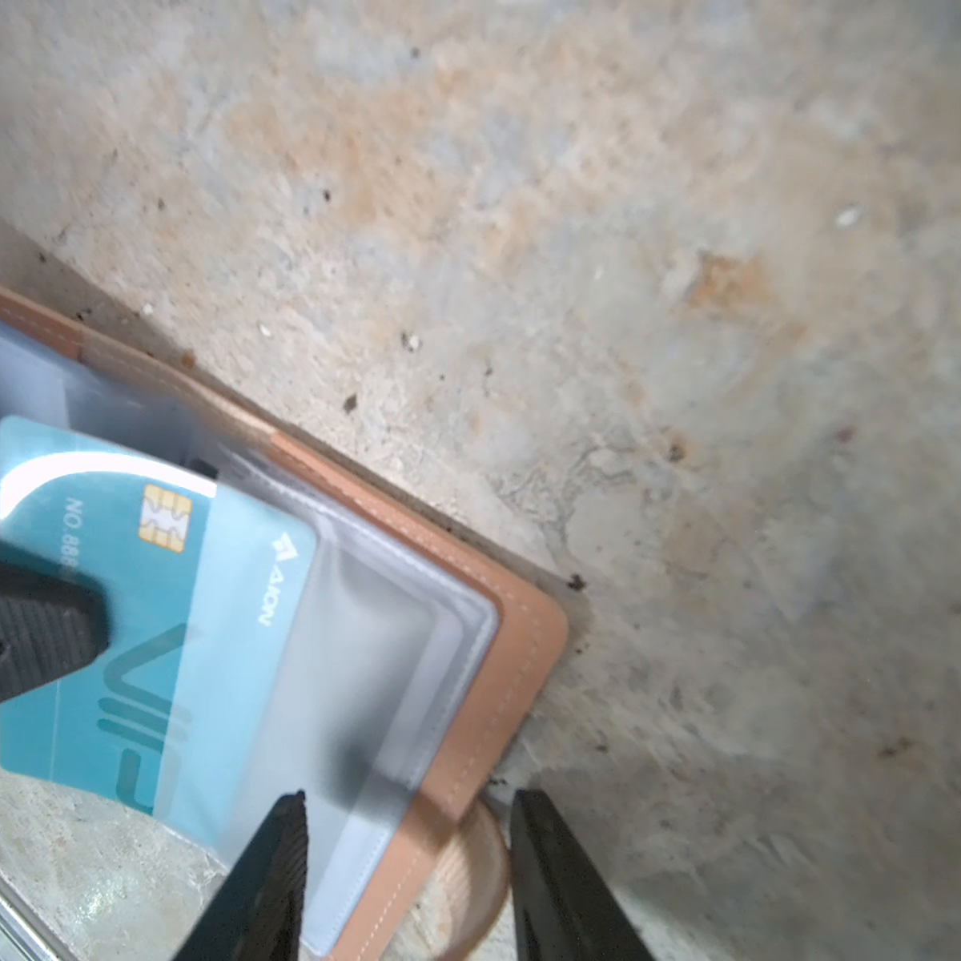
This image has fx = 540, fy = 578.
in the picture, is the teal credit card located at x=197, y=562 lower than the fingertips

no

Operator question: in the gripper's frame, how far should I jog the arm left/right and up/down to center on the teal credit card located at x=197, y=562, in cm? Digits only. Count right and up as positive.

-3.8, 3.5

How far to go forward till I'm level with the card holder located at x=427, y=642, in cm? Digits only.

1.3

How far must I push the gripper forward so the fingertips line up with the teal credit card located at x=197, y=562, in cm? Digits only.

2.6

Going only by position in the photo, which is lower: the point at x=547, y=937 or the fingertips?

the point at x=547, y=937

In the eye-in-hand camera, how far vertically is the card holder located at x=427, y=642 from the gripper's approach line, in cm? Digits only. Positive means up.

2.8

